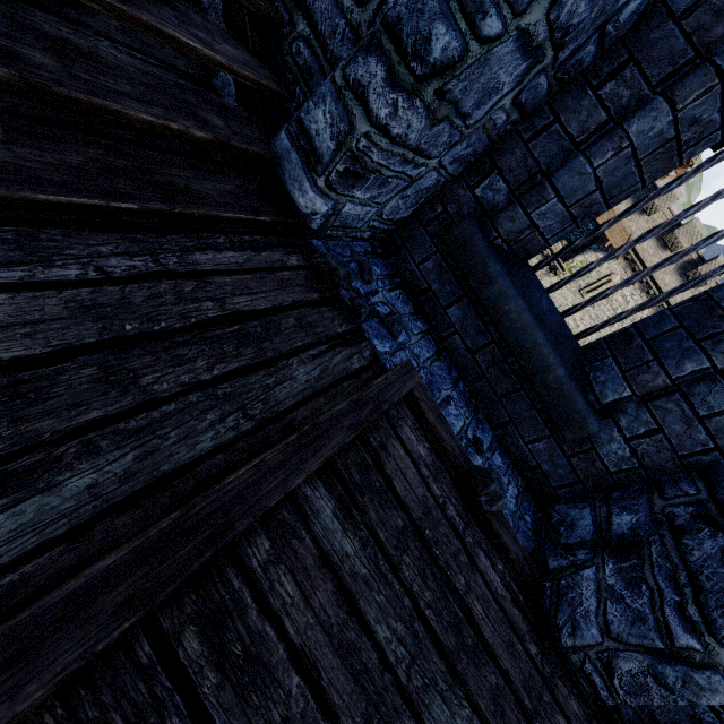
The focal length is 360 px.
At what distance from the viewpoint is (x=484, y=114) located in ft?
7.17

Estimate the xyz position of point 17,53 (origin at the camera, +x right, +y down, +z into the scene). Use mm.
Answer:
(-1160, -1038, 1219)

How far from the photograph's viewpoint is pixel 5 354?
1.04 meters

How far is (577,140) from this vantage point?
2.45 metres

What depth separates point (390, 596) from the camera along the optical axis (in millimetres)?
1525

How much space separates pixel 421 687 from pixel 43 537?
143 cm

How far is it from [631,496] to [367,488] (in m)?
2.27

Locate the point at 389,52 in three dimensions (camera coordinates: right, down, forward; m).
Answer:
(0.13, -1.47, 1.72)

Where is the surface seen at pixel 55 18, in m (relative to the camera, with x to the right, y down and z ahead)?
(-1.49, -1.68, 1.77)

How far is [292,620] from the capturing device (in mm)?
1192

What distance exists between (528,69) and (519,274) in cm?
133

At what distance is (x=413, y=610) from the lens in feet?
5.19

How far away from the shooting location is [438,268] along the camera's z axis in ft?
10.3

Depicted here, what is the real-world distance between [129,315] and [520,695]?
2559 millimetres

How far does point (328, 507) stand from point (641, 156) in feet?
9.60

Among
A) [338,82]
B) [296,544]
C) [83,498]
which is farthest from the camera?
[338,82]

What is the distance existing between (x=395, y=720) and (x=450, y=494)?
3.63 ft

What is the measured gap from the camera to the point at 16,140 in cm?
127

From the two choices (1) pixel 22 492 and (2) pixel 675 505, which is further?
(2) pixel 675 505

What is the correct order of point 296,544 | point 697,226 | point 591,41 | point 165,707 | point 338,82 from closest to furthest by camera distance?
point 165,707 < point 296,544 < point 338,82 < point 591,41 < point 697,226

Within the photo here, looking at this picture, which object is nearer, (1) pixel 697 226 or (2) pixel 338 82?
(2) pixel 338 82

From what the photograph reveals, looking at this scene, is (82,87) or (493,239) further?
(493,239)

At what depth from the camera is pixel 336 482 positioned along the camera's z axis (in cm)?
160
